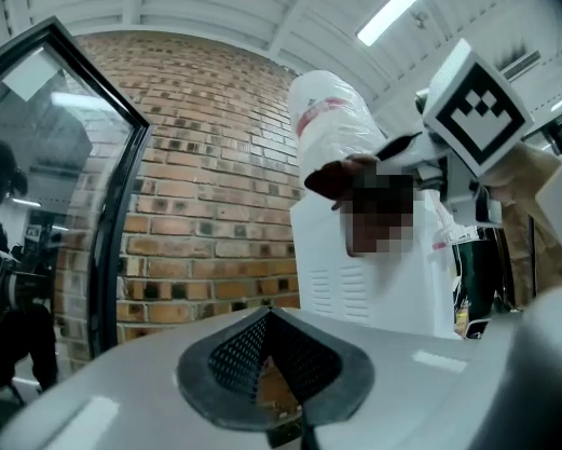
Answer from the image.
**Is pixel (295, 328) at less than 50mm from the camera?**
no

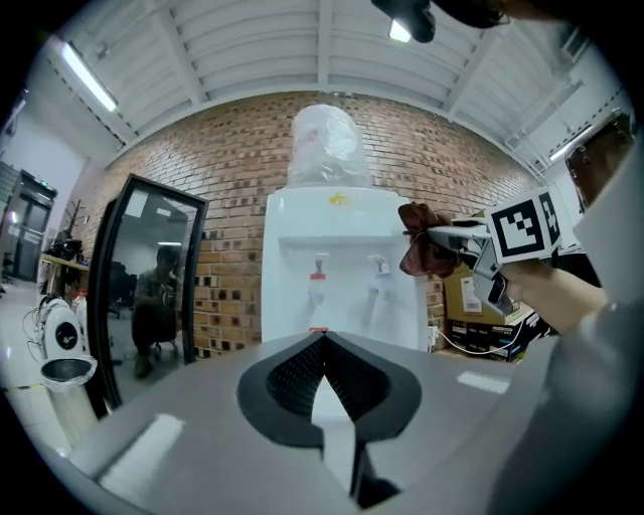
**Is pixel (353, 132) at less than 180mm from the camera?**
no

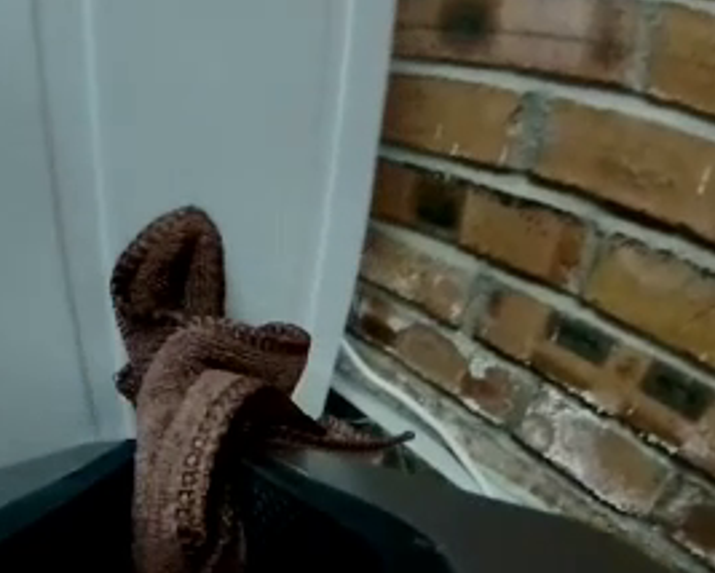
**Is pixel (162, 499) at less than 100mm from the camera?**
yes

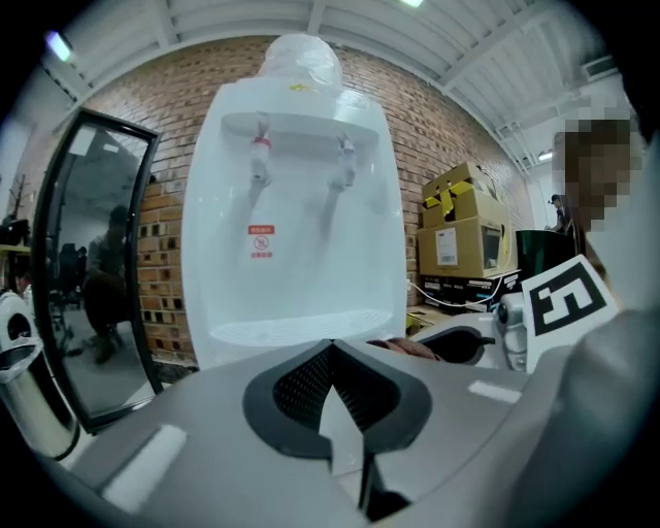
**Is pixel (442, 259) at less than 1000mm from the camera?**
yes

